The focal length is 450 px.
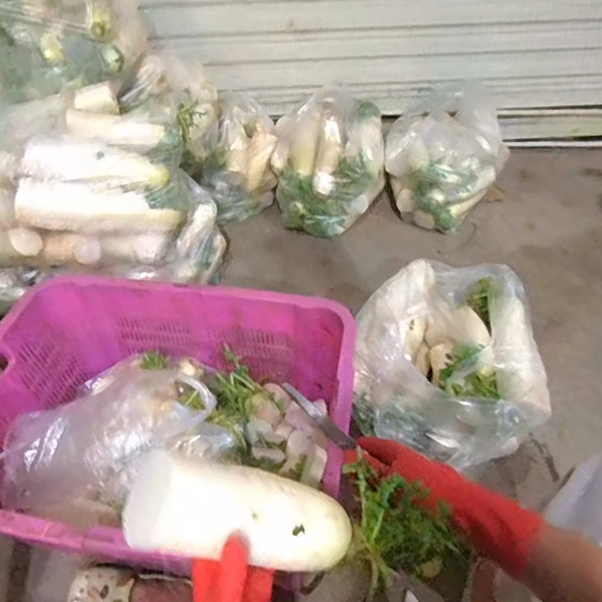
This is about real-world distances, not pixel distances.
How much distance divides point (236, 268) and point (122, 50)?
0.67m

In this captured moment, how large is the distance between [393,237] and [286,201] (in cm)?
38.7

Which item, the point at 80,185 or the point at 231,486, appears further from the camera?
the point at 80,185

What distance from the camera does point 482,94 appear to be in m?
1.60

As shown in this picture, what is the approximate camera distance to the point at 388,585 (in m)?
0.84

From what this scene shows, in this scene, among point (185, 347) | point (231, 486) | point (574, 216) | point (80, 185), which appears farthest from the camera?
point (574, 216)

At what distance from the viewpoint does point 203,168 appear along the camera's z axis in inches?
55.65

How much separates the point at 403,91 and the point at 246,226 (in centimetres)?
89.4

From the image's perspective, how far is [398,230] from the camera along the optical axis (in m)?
1.55

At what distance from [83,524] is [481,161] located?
1.36m

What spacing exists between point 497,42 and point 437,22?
227 millimetres

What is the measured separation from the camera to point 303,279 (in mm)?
1431

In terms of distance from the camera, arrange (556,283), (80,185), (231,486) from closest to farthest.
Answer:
(231,486)
(80,185)
(556,283)

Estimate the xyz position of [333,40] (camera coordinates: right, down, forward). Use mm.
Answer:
(129, -1030, 1779)

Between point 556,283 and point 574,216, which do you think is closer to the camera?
point 556,283

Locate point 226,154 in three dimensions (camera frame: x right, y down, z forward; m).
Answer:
(-0.238, -0.471, 1.445)

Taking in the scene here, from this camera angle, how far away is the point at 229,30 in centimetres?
186.3

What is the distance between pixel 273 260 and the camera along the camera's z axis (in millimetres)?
1487

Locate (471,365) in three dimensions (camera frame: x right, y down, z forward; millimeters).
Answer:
(352, 134, 931)

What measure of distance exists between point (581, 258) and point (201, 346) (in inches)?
46.73

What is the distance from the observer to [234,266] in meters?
1.49

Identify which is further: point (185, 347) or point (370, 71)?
point (370, 71)

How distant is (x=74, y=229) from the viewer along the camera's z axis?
949 mm
